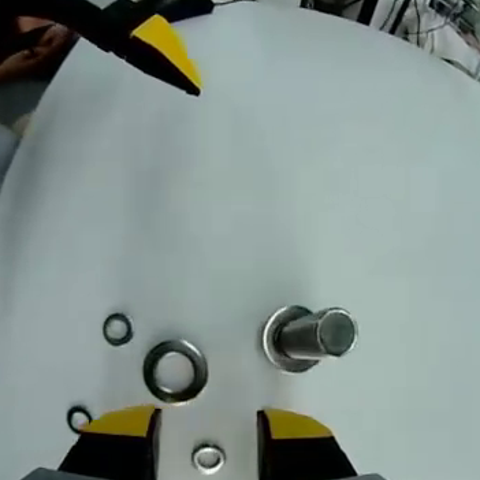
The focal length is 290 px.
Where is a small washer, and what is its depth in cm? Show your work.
Location: (177, 397)
Edges: (157, 344), (193, 398)
Size in the image = sqrt((193 - 157)^2 + (398 - 344)^2) = 65 px
Physical size: about 3.6 cm
Depth = focal length * physical size / size in the image = 290 * 3.6 / 65 = 16.1 cm
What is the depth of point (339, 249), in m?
0.169
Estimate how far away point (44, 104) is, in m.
0.215
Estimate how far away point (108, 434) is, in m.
0.078
